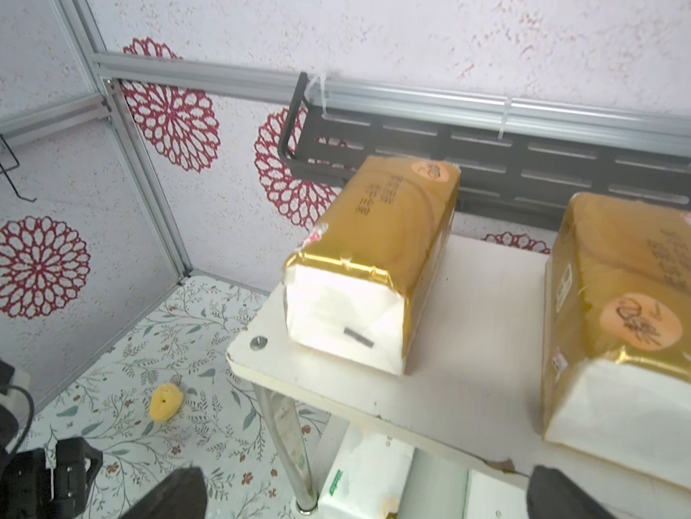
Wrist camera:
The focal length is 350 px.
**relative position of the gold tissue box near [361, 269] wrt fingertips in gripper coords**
4 mm to the left, then 12 mm up, then 114 mm forward

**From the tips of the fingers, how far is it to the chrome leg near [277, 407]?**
~215 mm

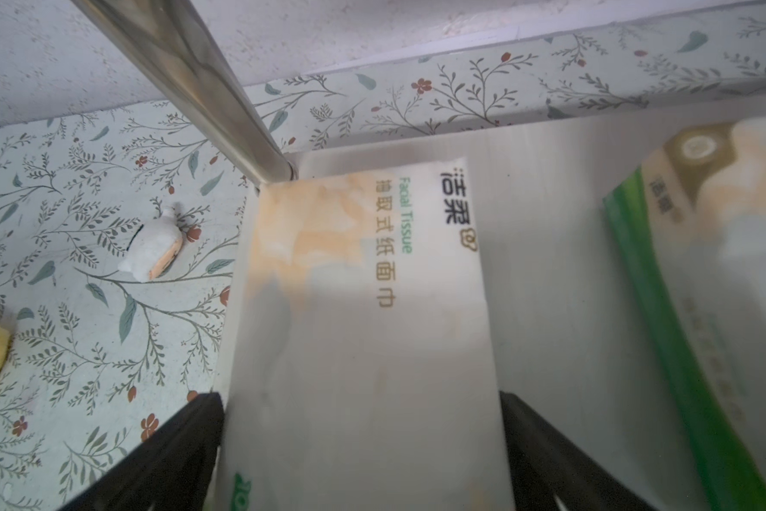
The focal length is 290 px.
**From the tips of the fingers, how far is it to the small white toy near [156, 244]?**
~243 mm

